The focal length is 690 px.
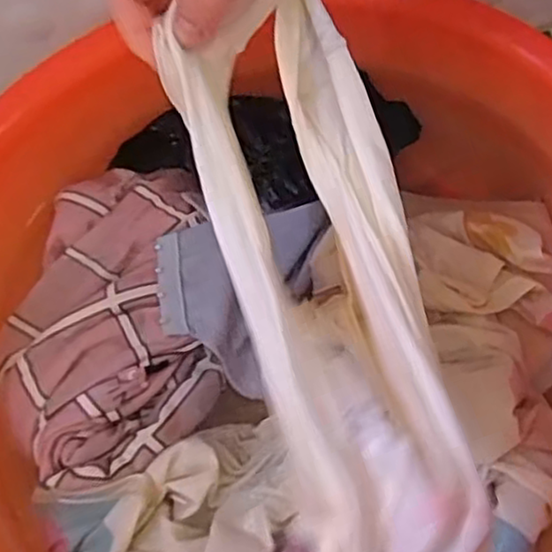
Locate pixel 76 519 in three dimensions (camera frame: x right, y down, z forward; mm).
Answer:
(-104, 131, 411)

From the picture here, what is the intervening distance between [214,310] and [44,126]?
0.167 m

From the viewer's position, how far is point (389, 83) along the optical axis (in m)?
0.494

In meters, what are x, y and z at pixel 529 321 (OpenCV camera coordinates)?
(0.159, 0.028, 0.415)

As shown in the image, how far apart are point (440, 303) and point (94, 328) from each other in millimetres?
213

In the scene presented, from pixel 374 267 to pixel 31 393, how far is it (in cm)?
23.6

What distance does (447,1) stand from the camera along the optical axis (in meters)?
0.435

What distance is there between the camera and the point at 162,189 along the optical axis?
48.7cm

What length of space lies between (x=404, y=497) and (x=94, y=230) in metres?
0.314

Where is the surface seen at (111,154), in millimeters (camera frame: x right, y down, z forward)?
(-113, -89, 512)

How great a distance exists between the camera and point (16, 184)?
18.61 inches

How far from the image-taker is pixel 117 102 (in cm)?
49.7

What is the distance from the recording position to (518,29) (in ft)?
1.375

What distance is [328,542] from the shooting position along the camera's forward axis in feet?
0.752

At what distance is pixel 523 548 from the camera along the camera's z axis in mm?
351

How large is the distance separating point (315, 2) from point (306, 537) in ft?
0.756

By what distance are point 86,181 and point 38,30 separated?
12.0 cm

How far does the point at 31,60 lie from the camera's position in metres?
0.540
